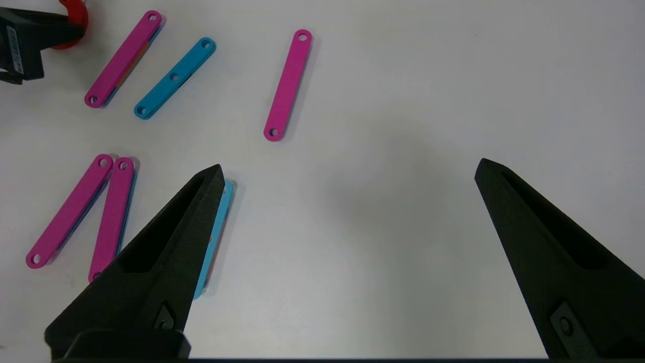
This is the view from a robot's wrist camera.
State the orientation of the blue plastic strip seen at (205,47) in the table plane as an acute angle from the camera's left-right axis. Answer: 51 degrees
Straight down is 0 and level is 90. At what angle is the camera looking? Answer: 12 degrees
